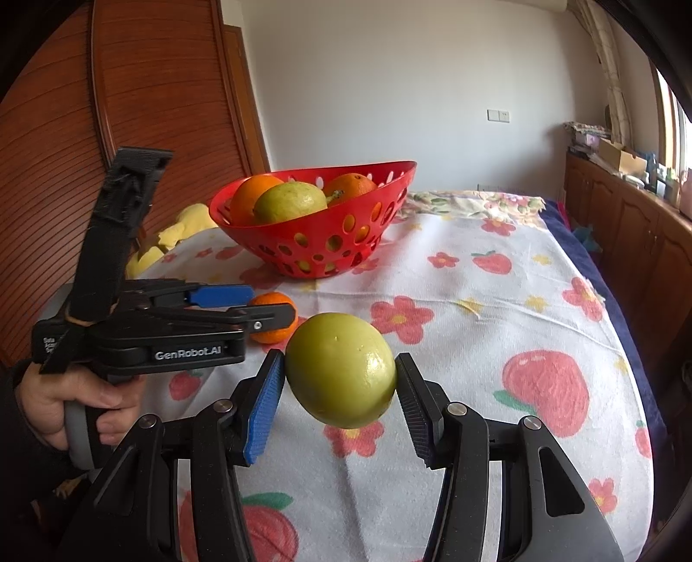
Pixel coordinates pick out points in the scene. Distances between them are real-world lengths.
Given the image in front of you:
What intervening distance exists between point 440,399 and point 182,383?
20.8 centimetres

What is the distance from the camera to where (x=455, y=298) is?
0.753 ft

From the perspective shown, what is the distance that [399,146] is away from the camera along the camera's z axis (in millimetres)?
1817

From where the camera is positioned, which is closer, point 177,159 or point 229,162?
point 177,159

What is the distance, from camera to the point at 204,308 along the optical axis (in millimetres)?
217

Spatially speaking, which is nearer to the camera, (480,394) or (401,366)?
(401,366)

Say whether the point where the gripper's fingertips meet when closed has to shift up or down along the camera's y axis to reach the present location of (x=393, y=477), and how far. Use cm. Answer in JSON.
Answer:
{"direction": "down", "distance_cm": 6.9}

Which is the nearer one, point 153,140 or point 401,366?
point 401,366

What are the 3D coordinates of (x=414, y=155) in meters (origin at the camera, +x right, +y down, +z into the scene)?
(0.582, -1.006, 1.826)

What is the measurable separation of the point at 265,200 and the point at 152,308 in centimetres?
12.9

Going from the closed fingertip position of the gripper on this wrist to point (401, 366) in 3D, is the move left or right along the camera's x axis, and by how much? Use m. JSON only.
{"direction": "right", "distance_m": 0.025}

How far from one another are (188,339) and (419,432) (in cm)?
10.5

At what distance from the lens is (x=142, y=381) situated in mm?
129

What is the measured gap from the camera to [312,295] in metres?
0.27

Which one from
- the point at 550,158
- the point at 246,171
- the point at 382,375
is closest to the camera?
the point at 382,375

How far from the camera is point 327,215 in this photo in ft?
0.66

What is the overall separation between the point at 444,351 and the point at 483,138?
6.644 feet

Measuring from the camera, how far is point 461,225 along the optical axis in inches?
13.84

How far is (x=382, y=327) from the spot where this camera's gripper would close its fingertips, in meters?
0.09

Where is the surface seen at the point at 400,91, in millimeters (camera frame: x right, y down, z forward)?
(448, -1431, 1534)

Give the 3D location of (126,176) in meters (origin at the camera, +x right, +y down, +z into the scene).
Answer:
(-0.096, -0.050, 0.084)

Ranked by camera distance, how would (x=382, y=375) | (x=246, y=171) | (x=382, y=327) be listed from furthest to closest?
(x=246, y=171) → (x=382, y=327) → (x=382, y=375)

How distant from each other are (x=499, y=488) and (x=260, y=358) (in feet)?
0.65

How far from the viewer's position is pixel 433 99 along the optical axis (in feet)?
4.89

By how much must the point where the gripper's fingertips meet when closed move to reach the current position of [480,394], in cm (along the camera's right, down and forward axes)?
(9.2, 3.5, 1.9)

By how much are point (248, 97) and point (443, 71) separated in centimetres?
158.1

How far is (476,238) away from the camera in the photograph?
1.030 feet
